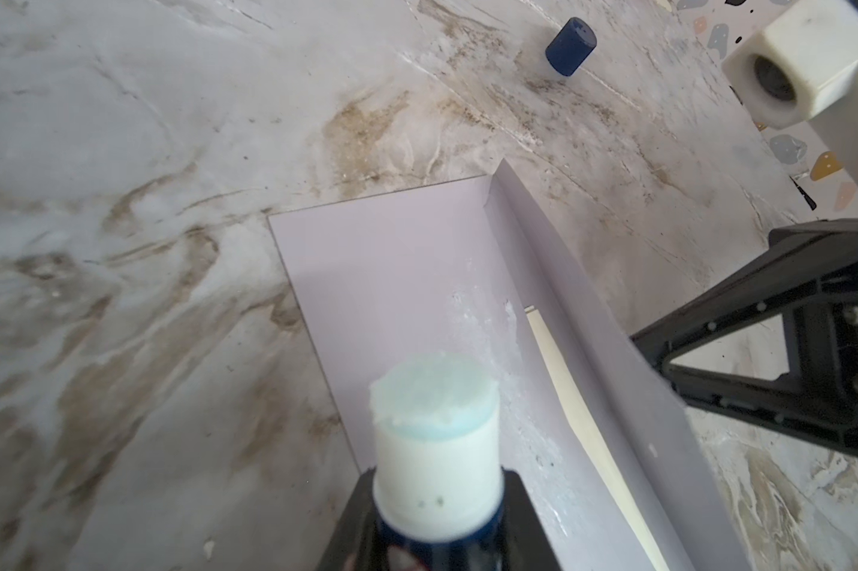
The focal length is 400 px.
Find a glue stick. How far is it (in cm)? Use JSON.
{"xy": [435, 402], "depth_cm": 6.6}
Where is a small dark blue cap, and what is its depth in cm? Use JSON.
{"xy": [574, 40], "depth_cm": 26.8}
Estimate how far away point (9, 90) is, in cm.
11.8
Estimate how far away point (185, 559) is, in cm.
9.7
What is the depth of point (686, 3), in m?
0.543
